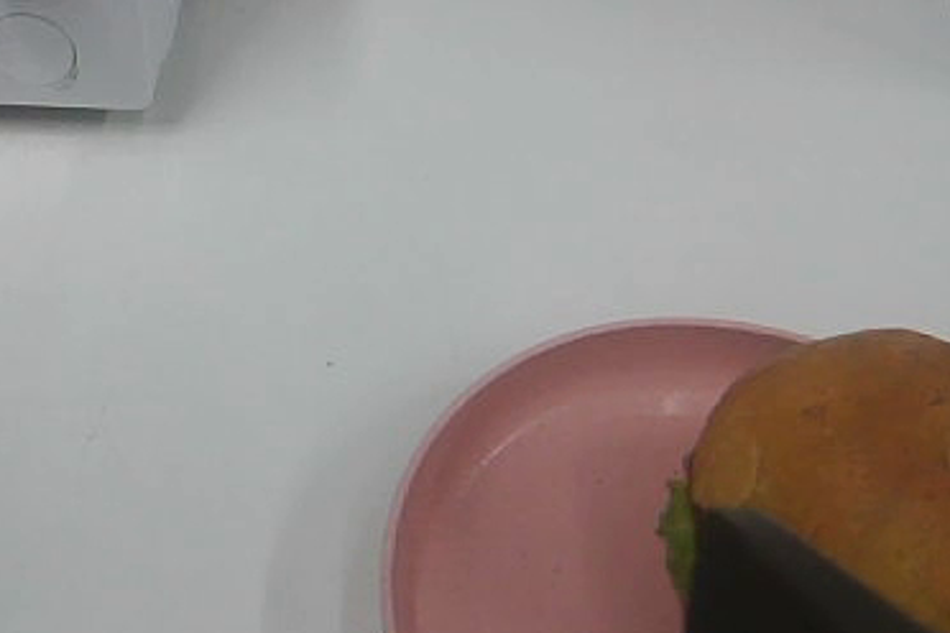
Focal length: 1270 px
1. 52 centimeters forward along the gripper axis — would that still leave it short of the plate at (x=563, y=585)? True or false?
False.
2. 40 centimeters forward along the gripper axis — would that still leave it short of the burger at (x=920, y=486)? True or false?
False.
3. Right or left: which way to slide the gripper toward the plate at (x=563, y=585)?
right
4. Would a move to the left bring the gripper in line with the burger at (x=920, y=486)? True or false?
False.
